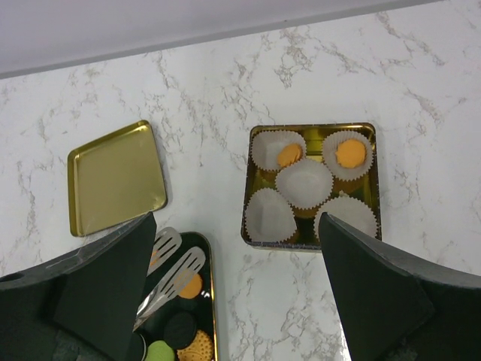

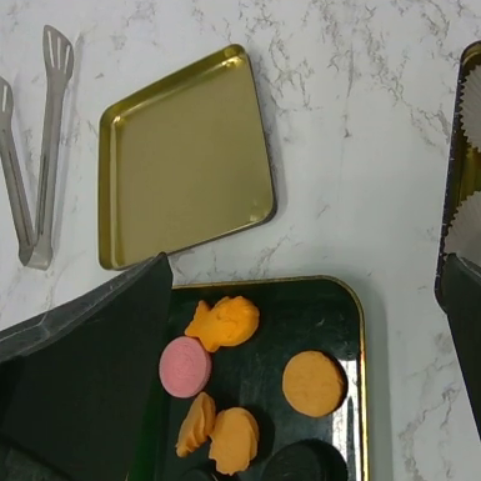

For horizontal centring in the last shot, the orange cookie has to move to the left.
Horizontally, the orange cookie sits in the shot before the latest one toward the right.
